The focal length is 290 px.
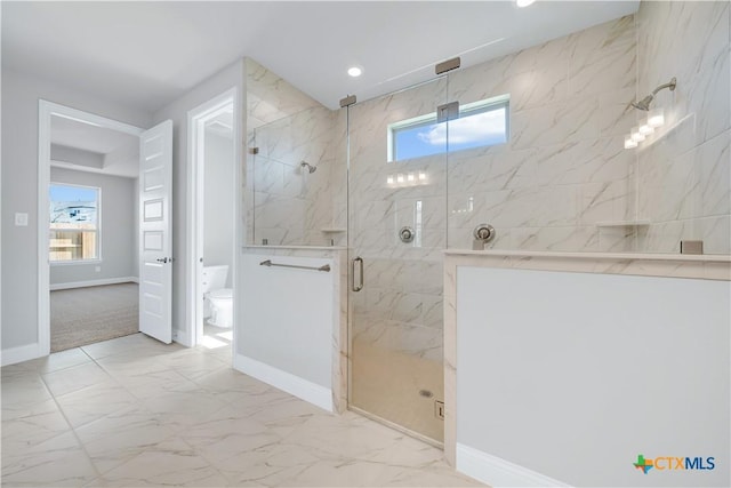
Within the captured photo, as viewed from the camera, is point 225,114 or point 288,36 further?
point 225,114

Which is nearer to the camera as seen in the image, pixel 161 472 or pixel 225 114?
pixel 161 472

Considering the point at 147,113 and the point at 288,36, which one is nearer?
the point at 288,36

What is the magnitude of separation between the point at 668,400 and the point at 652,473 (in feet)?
0.88

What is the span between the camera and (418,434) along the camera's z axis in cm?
159

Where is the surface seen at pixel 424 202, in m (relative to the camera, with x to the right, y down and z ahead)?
(0.43, -0.30, 2.12)

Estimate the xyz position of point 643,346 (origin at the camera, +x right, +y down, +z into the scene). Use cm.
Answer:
(95, 35, 99)

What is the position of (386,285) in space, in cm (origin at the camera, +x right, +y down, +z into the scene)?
(17, 33, 231)

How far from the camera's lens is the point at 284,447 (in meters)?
1.51

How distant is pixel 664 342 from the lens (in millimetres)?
960

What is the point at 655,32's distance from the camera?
67.1 inches

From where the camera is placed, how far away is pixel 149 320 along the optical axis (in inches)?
126

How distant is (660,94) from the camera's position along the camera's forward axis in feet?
5.50

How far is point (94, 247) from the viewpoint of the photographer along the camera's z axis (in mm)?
6277

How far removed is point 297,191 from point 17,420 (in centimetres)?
230

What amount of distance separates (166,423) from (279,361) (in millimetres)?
715

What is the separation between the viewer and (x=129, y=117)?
326cm

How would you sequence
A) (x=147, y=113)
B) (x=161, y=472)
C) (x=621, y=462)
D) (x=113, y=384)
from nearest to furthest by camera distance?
(x=621, y=462) < (x=161, y=472) < (x=113, y=384) < (x=147, y=113)

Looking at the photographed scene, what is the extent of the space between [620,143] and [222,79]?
323cm

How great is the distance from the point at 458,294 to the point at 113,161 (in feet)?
22.8

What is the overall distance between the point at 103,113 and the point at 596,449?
464 cm

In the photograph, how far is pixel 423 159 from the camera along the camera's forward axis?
6.81 ft

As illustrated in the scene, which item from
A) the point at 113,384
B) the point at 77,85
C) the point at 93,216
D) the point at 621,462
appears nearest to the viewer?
the point at 621,462
